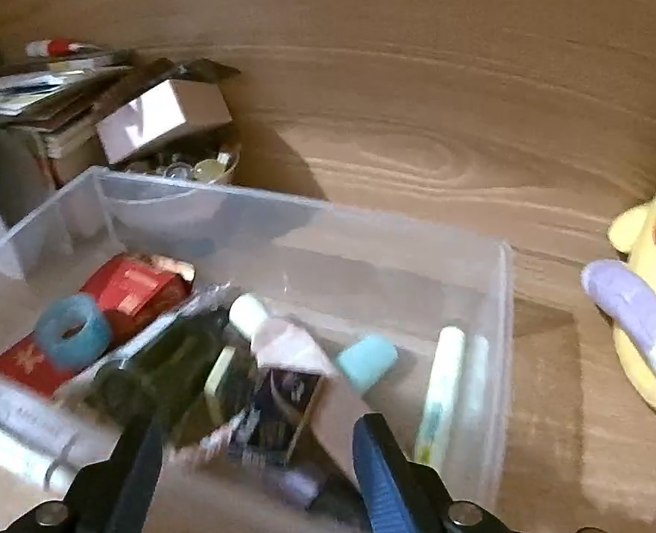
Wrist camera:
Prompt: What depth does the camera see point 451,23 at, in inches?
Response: Roughly 10.3 in from the viewpoint.

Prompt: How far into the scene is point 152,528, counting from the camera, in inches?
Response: 6.6 in.

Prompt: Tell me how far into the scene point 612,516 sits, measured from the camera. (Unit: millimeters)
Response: Close to 174 mm.

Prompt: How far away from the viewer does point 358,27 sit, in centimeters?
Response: Close to 28.0 cm.

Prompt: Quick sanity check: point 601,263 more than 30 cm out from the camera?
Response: No.

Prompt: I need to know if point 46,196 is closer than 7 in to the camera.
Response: No.

